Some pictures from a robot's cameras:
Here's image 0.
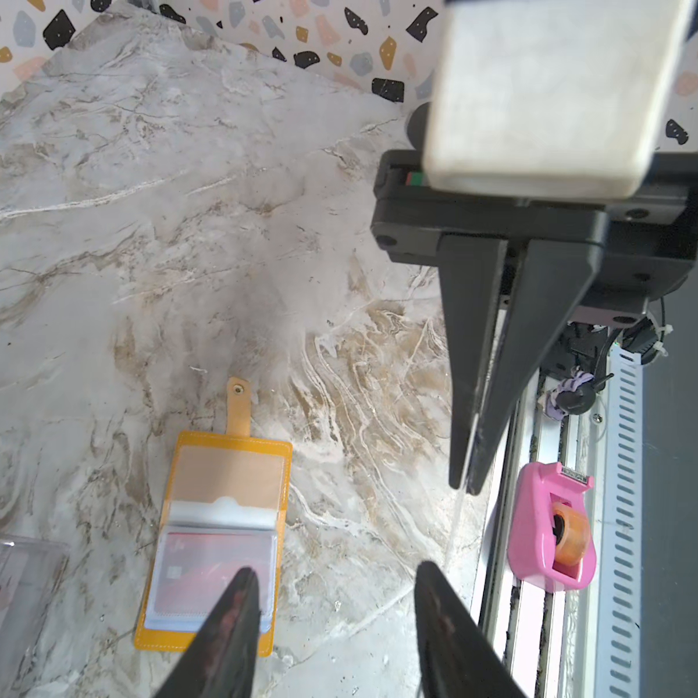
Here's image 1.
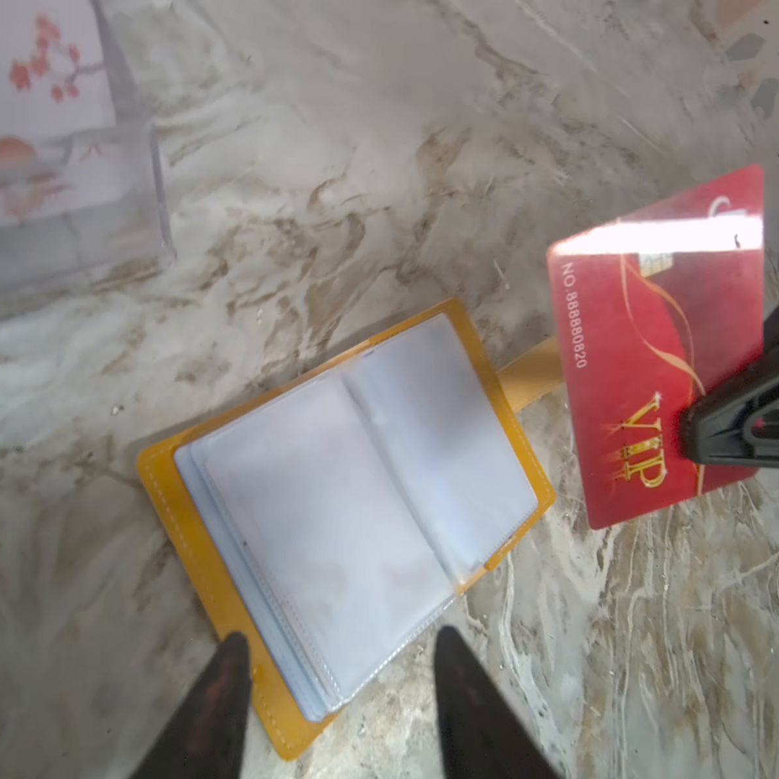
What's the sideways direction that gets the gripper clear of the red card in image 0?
right
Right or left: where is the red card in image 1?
right
